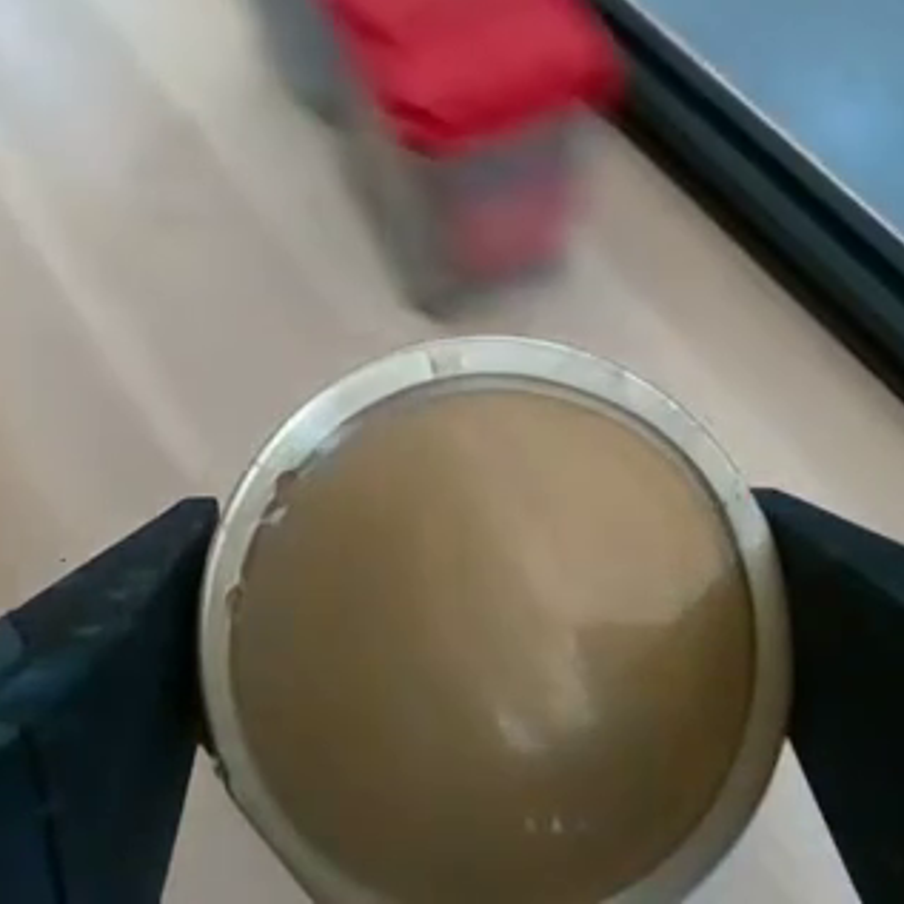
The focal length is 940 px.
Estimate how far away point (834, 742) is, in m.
0.09
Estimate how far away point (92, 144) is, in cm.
29.2
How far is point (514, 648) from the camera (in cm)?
8.9
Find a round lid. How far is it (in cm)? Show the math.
Location: (494, 677)
Opposite edges: (203, 620), (782, 620)
Size in pixels = 782 - 203 = 579 px
Physical size: about 5.7 cm
Depth = focal length * physical size / size in pixels = 940 * 5.7 / 579 = 9.3 cm
